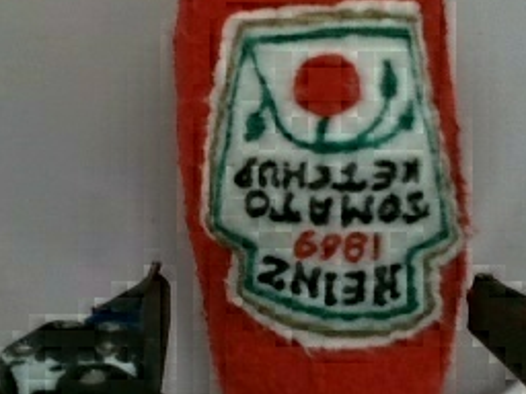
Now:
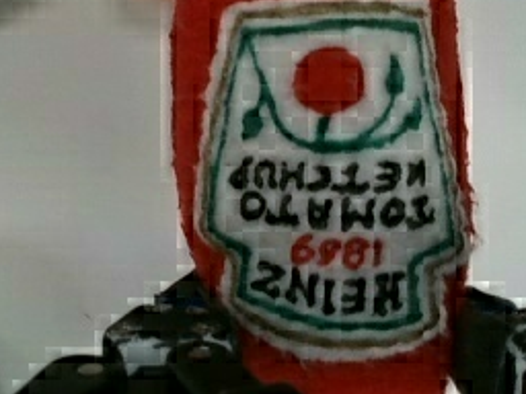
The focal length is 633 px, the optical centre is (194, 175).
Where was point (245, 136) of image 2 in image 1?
moved
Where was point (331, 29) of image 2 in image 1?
moved
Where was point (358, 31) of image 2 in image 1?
moved
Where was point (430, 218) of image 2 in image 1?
moved
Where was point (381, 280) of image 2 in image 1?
moved
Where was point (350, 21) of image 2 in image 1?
moved
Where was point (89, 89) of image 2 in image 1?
out of view
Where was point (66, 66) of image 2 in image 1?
out of view
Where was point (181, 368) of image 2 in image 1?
on the gripper
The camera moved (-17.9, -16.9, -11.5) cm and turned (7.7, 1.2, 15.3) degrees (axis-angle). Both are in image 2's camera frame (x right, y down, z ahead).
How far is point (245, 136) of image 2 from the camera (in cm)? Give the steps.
Match in image 1: it moved, so can't triangulate
Depth by eye ~ 13.7 cm
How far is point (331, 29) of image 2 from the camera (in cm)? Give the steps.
Match in image 1: it moved, so can't triangulate
Depth by eye ~ 13.4 cm
